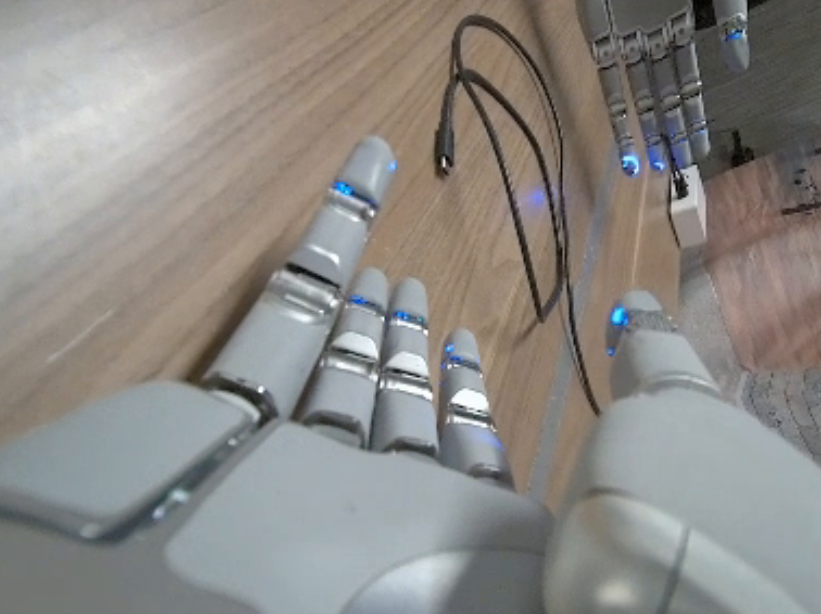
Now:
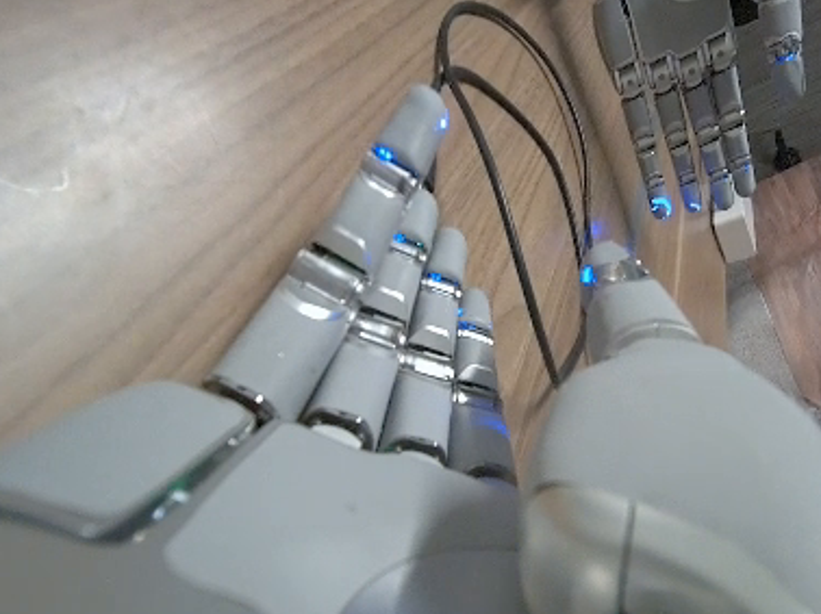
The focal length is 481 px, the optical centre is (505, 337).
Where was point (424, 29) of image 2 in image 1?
[442, 38]
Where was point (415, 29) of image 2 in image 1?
[436, 38]
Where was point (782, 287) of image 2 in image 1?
[727, 271]
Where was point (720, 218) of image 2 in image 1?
[676, 207]
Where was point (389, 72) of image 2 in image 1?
[420, 74]
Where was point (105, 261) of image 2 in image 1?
[269, 196]
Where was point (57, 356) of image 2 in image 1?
[250, 252]
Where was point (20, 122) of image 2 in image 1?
[224, 105]
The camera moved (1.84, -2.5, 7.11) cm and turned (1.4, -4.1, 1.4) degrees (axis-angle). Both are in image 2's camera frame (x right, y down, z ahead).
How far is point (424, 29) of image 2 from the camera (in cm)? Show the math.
In image 1: (442, 38)
Lens distortion: small, but non-square pixels can throw off triangulation
Depth by eye ≈ 23.4 cm
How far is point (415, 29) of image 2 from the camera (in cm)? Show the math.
In image 1: (436, 38)
Lens distortion: small, but non-square pixels can throw off triangulation
Depth by eye ≈ 22.9 cm
